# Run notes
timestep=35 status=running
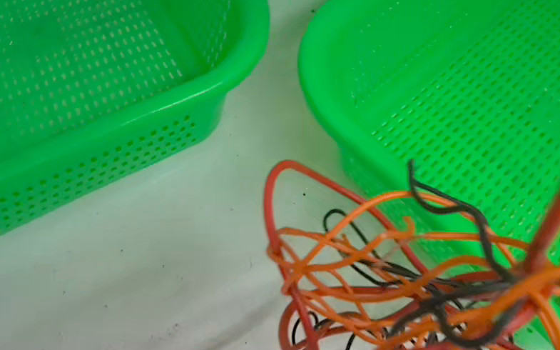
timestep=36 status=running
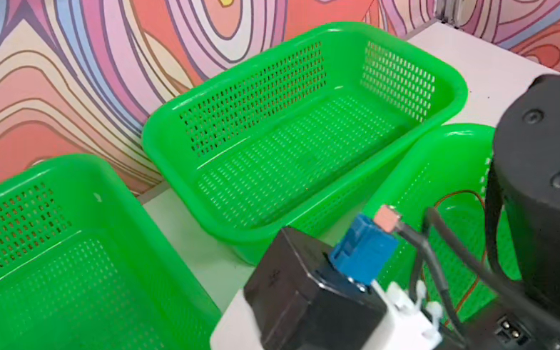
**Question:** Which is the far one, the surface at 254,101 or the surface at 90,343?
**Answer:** The surface at 254,101, I'd say.

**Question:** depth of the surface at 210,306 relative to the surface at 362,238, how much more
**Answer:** It's 281 millimetres farther away.

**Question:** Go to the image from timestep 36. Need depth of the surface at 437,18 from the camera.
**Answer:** About 938 millimetres.

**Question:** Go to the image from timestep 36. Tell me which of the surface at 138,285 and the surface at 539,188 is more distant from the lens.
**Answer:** The surface at 138,285 lies farther out.

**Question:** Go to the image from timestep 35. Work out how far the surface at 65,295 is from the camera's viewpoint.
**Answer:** Somewhere near 299 millimetres.

